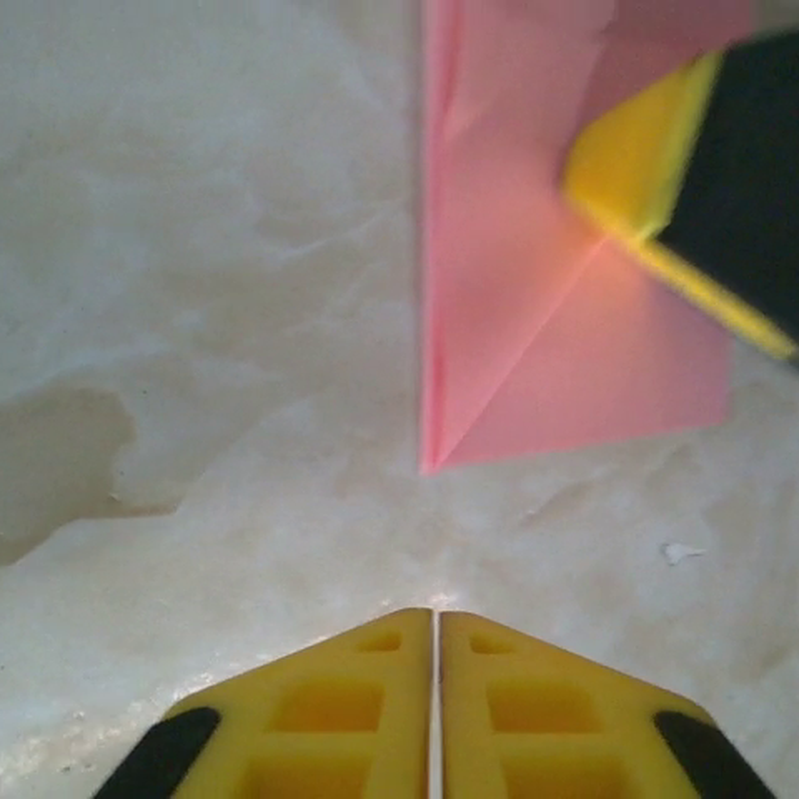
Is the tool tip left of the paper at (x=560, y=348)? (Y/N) Y
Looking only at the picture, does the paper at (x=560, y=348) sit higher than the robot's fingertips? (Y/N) Y.
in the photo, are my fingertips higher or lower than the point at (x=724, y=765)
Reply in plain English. The fingertips are higher in the photo.
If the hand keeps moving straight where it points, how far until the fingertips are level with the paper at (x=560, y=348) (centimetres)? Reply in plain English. For the fingertips to be even with the paper at (x=560, y=348), the arm must advance 7.7 centimetres.
